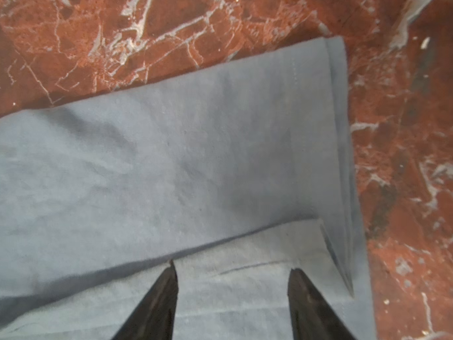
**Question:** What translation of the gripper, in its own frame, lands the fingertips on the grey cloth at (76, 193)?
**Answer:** 3.8 in to the left; 0.1 in up; 2.2 in forward

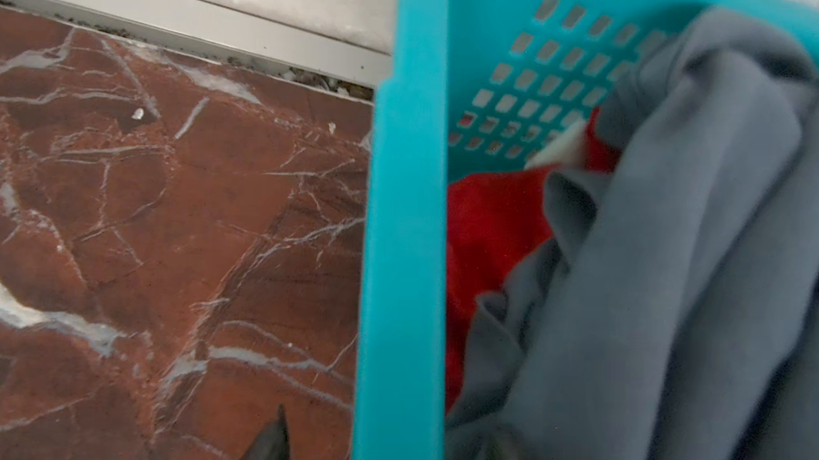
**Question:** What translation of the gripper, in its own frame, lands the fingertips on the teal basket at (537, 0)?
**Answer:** 2.0 in to the right; 3.0 in up; 3.4 in forward

